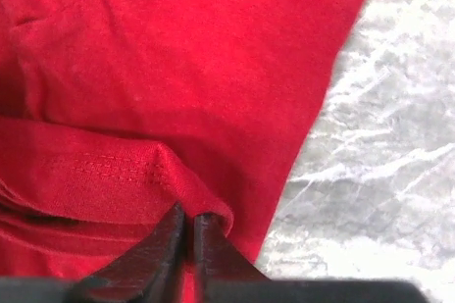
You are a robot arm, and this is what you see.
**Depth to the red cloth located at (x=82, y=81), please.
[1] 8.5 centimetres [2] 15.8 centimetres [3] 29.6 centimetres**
[2] 15.8 centimetres

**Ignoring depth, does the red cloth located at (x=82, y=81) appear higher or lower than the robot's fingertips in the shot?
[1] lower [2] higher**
[2] higher

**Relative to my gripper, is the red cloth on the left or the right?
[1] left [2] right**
[1] left

